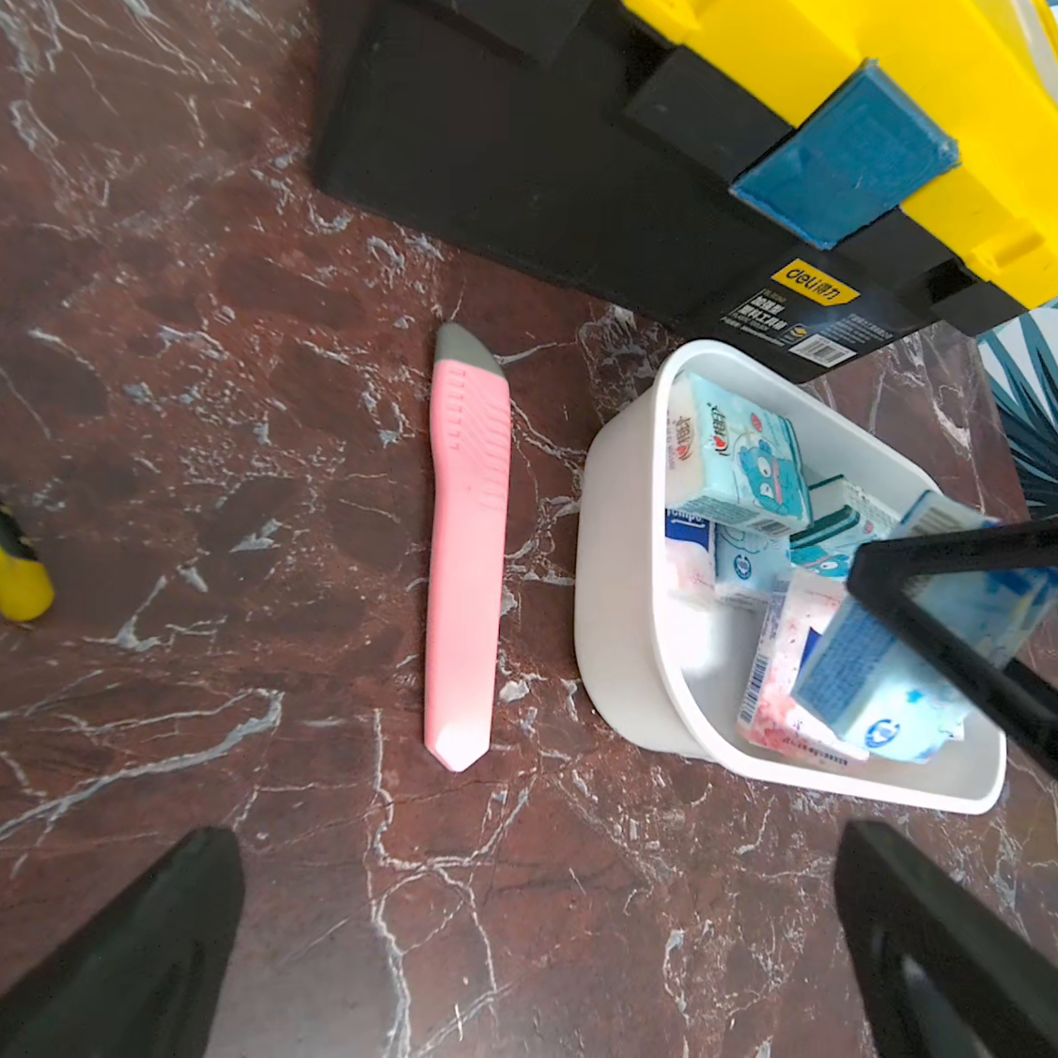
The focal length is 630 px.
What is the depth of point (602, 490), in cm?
25.8
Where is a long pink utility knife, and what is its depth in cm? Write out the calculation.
Position in the image: (461, 555)
Opposite edges: (464, 770), (472, 335)
Apparent size = sqrt((472 - 464)^2 + (770 - 335)^2) = 435 px
Actual size: about 15.5 cm
Depth = focal length * actual size / apparent size = 630 * 15.5 / 435 = 22.4 cm
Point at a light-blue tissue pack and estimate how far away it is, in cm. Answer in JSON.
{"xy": [898, 682], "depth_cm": 21.3}
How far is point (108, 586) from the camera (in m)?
0.18
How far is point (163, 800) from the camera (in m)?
0.17
